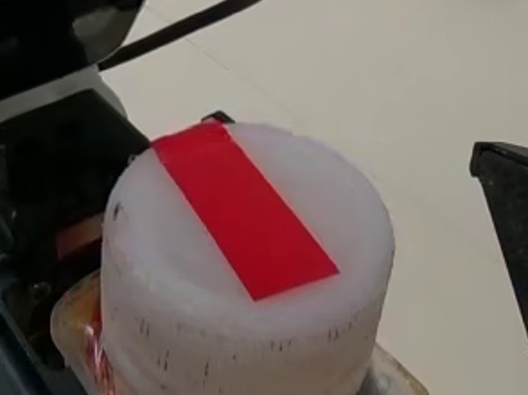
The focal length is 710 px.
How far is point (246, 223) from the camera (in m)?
0.09
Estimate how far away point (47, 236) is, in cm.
13.9
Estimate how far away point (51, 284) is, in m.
0.13
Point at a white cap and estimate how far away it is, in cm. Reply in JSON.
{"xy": [243, 368], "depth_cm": 8.3}
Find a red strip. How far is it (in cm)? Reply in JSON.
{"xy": [272, 250], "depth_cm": 8.8}
